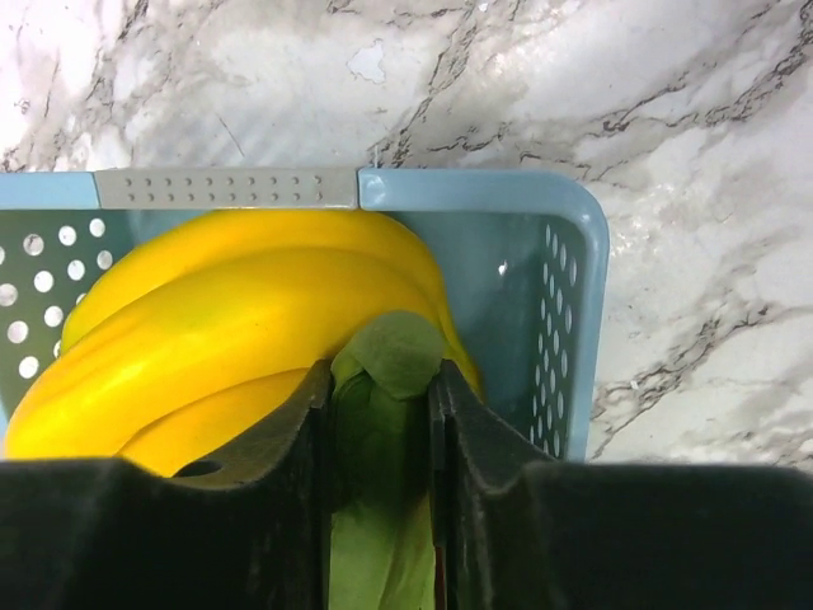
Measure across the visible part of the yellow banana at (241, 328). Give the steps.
Physical size ≈ 12.7 cm
Edges: (12, 419), (391, 269)
Apparent size = √((391 - 12)² + (419 - 269)²) = 408 px
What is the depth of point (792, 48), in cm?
17.5
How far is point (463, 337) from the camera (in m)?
0.231
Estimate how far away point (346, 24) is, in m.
0.195
